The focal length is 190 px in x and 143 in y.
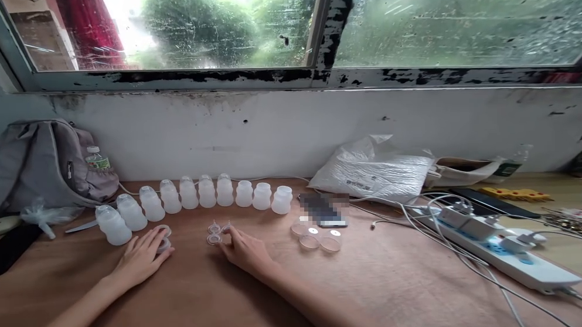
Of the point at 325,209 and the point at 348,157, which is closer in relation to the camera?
the point at 325,209

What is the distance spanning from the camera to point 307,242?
475 millimetres

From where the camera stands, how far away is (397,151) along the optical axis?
88.2cm

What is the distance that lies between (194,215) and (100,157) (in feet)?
1.261

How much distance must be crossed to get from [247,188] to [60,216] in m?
0.544

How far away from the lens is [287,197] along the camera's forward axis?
1.744 feet

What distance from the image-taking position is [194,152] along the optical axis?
1.971ft

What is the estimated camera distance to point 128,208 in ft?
1.129

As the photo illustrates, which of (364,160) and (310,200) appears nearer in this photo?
(310,200)

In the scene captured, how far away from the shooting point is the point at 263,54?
545.8 cm

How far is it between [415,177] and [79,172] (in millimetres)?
1003

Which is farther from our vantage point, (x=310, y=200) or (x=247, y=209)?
(x=310, y=200)

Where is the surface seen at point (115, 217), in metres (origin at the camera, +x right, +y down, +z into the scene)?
(-0.371, 0.160, 0.304)

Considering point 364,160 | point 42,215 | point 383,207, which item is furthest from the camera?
point 364,160

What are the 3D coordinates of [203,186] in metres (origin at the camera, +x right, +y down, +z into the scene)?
(-0.240, 0.089, 0.483)

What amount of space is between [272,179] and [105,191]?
1.977ft

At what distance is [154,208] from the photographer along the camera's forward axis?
0.402m

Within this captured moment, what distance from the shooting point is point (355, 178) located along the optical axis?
27.57 inches

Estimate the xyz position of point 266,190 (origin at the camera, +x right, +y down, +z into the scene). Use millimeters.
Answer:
(-68, 100, 527)

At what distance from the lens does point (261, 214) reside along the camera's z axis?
54.0cm

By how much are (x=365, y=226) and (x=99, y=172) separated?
79.2 cm

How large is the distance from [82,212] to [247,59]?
6909 millimetres

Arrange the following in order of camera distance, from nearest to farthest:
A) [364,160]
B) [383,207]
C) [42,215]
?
[42,215] → [383,207] → [364,160]
